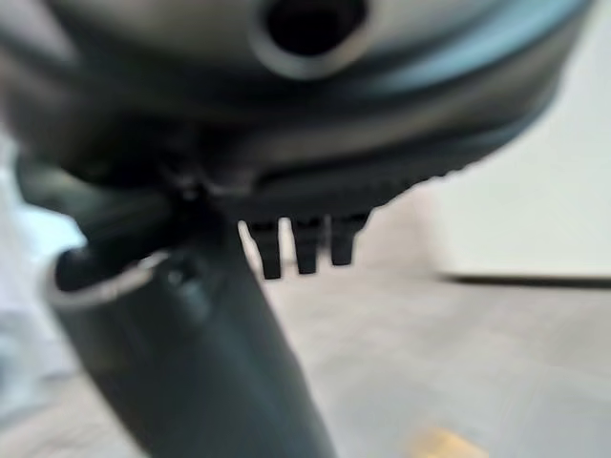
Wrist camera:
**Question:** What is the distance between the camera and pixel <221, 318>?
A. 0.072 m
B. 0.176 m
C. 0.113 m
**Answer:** A

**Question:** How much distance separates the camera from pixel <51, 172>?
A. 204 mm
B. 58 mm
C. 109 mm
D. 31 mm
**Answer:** B

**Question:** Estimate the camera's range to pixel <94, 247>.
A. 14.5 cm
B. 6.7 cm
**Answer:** B

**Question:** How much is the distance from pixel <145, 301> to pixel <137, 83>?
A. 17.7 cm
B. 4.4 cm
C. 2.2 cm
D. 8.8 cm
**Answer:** B

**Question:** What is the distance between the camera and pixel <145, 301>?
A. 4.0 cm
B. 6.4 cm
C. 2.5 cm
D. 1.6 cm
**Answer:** B

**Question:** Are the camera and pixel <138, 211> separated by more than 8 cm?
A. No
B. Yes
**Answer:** A

